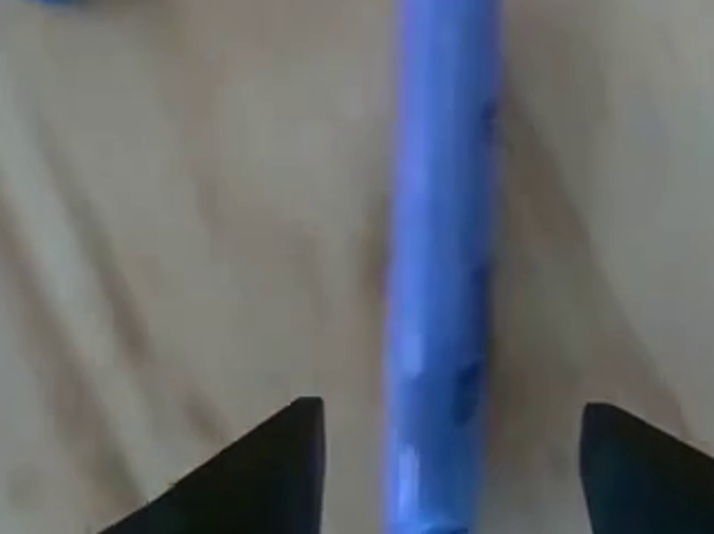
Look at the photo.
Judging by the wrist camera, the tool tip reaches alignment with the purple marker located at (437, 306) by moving up.
